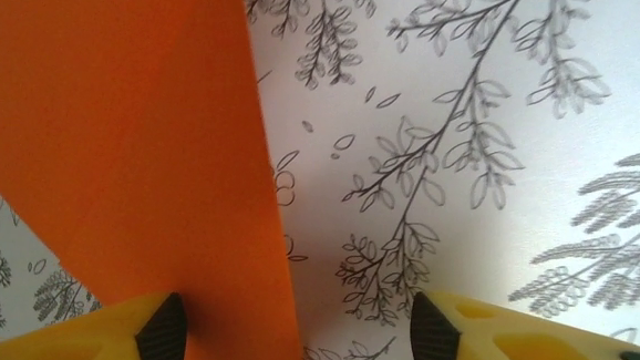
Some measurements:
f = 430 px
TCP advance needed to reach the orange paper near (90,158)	0.032 m
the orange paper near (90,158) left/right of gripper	left
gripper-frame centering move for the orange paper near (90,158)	0.054 m left, then 0.021 m up
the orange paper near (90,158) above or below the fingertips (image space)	above
